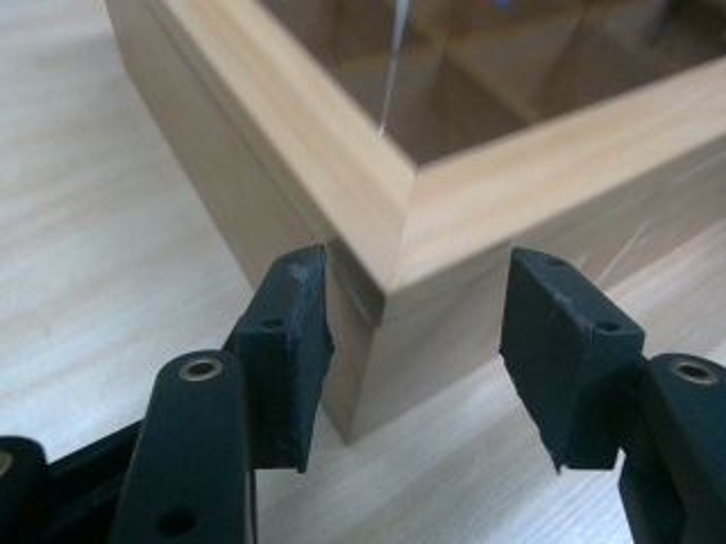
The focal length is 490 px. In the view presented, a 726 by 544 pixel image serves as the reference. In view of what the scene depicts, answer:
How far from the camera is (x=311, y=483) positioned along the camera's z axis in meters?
0.15

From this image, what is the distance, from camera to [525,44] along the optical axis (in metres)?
0.18

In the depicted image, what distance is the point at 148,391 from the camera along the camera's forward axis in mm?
161

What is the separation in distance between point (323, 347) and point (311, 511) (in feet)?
0.24

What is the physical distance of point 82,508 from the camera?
0.199 ft

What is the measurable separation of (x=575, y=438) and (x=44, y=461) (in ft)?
0.24

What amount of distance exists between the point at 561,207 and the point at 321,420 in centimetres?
10.0

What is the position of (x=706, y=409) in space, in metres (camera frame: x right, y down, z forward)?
(0.043, 0.017, 0.060)

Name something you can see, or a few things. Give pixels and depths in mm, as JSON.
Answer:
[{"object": "wooden box", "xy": [482, 193], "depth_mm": 109}]

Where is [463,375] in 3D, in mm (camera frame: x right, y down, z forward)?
(35, 36, 170)

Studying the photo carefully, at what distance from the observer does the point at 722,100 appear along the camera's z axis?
0.459ft

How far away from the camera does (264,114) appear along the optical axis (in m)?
0.11

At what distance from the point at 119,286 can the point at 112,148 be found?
3.08 inches

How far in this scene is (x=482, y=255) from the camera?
0.310 ft

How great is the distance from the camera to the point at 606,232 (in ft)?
0.45

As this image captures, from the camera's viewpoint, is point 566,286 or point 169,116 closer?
point 566,286

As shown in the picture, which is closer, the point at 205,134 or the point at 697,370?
the point at 697,370
